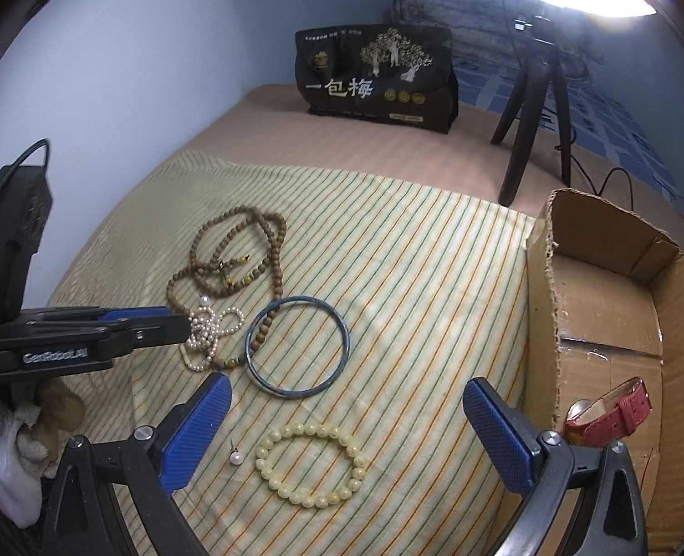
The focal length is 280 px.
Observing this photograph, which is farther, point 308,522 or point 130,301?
point 130,301

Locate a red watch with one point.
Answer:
(611, 415)

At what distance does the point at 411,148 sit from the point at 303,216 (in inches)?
6.49

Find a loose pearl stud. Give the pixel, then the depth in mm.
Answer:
(236, 458), 139 mm

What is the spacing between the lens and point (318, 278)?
212 mm

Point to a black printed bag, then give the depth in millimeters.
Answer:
[379,75], 304 millimeters

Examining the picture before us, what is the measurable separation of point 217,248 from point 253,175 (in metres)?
0.117

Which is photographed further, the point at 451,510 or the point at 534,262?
the point at 534,262

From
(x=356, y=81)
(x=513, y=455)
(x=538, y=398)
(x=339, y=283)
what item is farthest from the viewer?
(x=356, y=81)

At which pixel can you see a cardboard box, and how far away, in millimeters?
(543, 296), 128 millimeters

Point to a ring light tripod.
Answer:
[529,114]

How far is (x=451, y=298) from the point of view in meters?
0.186

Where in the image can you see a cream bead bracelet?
[313,467]

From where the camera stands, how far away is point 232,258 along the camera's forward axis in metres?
0.241

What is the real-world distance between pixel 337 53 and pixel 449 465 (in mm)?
468

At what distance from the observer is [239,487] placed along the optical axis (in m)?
0.132

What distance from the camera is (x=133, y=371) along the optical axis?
188 millimetres

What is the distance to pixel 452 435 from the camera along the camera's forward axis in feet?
0.441

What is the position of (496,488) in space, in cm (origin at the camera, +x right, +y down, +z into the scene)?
(9.0, 12.0, 10.9)

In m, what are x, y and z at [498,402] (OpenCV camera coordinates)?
(0.055, 0.043, 0.080)

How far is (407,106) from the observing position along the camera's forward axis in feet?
1.030

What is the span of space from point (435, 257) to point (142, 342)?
0.690 feet

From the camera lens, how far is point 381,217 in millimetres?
239
